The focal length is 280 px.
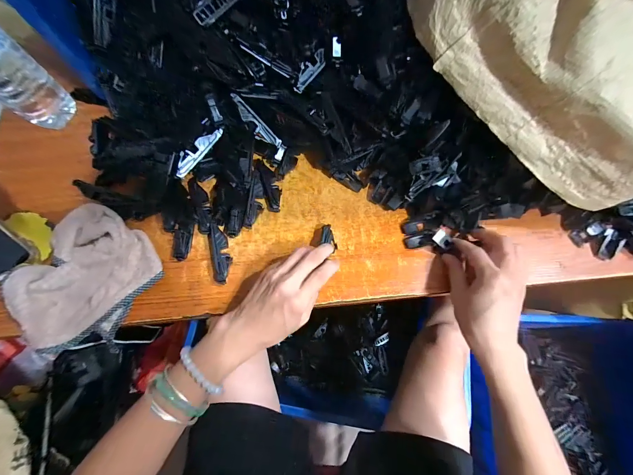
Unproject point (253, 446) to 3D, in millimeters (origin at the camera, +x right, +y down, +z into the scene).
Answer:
(-92, 308, 405)

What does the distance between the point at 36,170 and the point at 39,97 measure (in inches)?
4.05

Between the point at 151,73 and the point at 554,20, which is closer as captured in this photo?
the point at 554,20

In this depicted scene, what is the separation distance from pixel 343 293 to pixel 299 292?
0.08 metres

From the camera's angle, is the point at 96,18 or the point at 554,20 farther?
the point at 96,18

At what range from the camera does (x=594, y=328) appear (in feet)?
2.45

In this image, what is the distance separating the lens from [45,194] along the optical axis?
1.276ft

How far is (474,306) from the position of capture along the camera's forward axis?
11.07 inches

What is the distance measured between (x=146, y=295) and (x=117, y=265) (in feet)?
0.15

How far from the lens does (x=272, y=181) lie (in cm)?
37.2

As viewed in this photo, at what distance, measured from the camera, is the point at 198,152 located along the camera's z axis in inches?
13.44

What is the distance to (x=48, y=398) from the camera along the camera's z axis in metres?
0.56

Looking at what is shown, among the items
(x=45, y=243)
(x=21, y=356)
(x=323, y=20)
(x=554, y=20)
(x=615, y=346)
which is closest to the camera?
(x=554, y=20)

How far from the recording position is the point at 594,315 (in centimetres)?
55.4

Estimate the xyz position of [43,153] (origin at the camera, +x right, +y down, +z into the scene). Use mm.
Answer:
(-389, -119, 391)

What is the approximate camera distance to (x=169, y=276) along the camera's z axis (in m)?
0.33

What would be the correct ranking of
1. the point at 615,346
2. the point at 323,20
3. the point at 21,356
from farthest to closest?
1. the point at 615,346
2. the point at 21,356
3. the point at 323,20

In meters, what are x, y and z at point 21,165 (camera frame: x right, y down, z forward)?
(-0.397, -0.097, 0.371)

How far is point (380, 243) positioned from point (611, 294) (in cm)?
49.3

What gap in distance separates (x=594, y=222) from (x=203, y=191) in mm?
504

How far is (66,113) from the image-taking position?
42.5 centimetres

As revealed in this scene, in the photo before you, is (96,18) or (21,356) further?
(21,356)

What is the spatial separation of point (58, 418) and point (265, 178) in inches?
26.24
